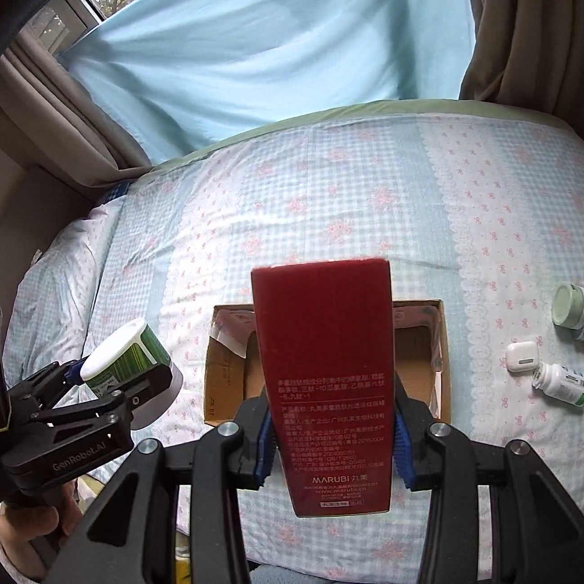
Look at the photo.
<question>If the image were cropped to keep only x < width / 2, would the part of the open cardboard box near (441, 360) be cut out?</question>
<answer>Yes</answer>
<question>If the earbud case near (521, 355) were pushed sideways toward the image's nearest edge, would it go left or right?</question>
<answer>Right</answer>
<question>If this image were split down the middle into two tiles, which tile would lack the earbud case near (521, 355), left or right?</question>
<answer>Left</answer>
